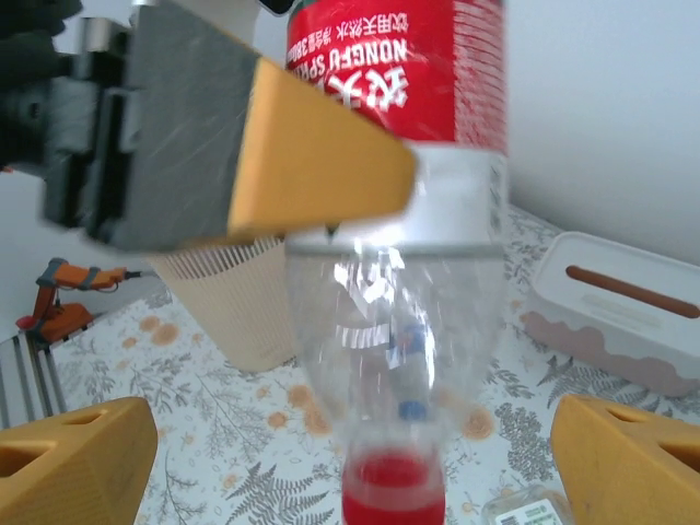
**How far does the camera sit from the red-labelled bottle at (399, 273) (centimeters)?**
10.2 centimeters

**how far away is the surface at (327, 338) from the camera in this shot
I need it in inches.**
4.4 inches

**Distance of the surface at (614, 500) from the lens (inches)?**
2.9 inches

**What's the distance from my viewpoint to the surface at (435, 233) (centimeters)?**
10.1 centimeters

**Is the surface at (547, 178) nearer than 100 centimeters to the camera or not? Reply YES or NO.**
YES

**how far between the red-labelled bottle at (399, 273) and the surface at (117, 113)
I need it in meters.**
0.083 meters

